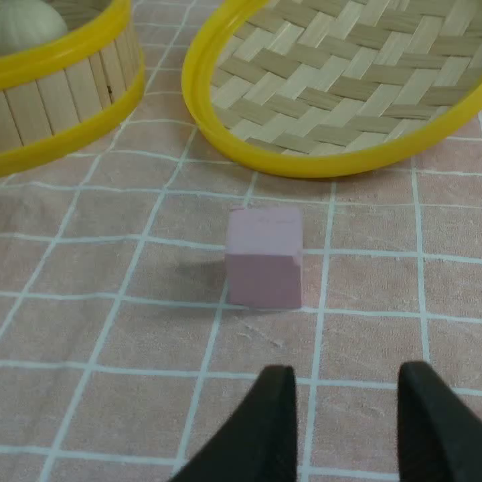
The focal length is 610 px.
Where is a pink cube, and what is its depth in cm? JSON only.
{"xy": [264, 256], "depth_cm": 26.2}
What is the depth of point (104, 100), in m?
0.389
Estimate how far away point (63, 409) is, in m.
0.245
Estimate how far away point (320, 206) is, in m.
0.340
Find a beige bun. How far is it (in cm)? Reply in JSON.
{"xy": [25, 25], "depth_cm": 37.5}
